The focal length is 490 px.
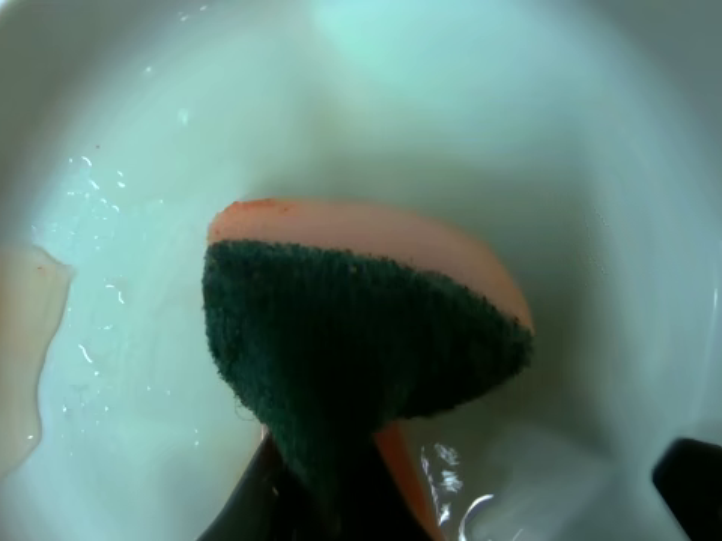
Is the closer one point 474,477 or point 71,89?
point 71,89

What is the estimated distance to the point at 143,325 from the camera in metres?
0.093

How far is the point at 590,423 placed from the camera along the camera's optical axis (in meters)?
0.127

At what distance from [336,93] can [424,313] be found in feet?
0.150

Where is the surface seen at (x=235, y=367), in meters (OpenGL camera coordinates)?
(-0.020, -0.015, -0.075)

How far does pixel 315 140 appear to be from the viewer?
93mm

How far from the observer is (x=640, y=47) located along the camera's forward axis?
0.104 metres

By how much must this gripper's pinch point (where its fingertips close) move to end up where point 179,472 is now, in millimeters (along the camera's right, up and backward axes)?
(-29, -9, -5)

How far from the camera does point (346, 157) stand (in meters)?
0.095

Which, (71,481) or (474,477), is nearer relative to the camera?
(71,481)

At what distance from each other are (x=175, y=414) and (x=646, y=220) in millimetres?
113

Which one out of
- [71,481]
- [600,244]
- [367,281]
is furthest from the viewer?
[600,244]

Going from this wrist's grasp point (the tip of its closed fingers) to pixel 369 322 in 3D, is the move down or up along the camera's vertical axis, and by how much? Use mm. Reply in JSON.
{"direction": "up", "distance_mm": 26}

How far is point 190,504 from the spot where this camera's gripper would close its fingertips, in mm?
33

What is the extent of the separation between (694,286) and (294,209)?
0.099 m

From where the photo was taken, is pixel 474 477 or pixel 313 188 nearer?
pixel 313 188

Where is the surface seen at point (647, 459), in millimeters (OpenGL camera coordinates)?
(75, -50, -133)

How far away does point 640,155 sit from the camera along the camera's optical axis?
0.112 metres

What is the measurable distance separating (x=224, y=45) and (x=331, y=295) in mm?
49

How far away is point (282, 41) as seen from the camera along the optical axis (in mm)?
87

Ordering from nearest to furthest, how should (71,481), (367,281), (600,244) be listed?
(367,281)
(71,481)
(600,244)

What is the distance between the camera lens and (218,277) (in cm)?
7.5

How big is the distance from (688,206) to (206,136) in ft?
0.354

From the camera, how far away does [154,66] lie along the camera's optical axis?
82 millimetres

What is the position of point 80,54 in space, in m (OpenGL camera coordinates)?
(-0.048, 0.037, -0.079)

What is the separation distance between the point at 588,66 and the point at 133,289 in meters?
0.102

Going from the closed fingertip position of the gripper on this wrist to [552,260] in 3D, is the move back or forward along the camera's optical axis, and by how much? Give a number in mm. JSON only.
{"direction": "forward", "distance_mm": 20}
